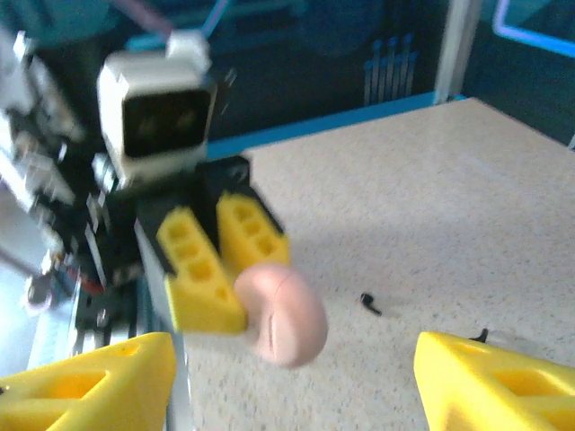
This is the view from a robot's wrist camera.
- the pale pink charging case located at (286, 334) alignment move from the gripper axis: 0.1 inches to the left, 1.3 inches down
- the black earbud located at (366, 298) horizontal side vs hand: right
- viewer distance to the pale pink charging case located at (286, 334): 5.6 inches
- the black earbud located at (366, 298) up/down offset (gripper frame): 7.7 inches down
